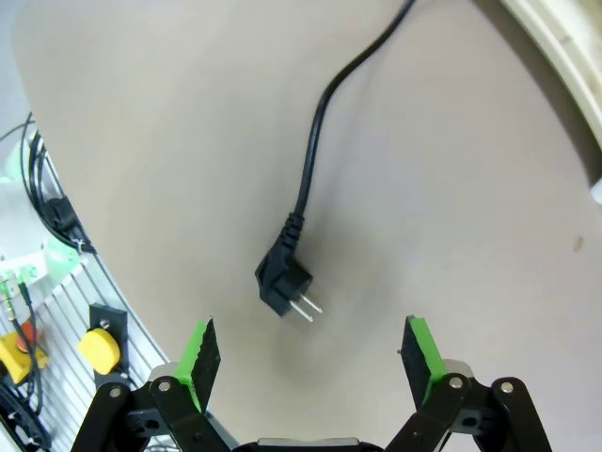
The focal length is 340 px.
- what is distance of the plug @ x=284, y=283 to the camera
(Unit: cm)
- 22 cm
- the depth at the point at x=356, y=106? (Unit: cm)
- 24 cm
- Is the distance from the camera to the point at x=109, y=299 smaller than the distance from the camera to the point at x=307, y=407?
- no
